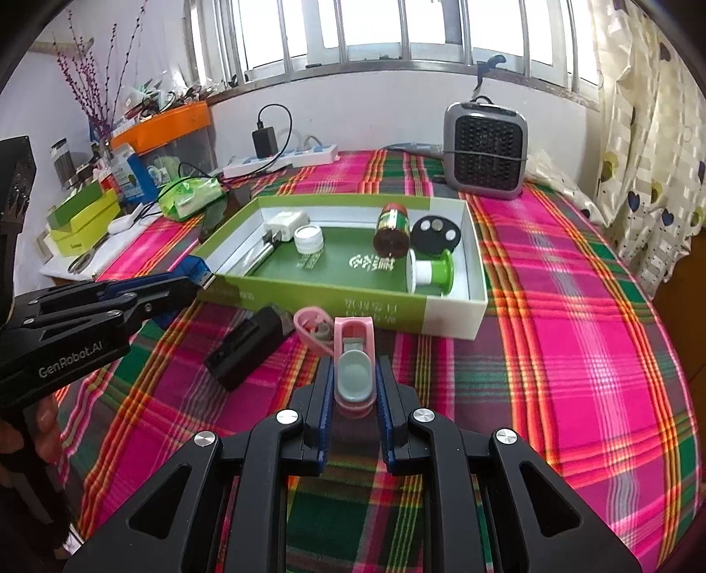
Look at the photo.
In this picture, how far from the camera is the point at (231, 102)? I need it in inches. 20.9 inches
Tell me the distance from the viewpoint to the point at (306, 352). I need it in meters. 0.176 meters
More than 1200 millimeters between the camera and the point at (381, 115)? nope
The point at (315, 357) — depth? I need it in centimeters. 17.3 centimeters
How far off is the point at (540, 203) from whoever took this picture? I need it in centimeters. 32.2 centimeters
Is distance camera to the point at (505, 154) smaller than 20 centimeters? nope
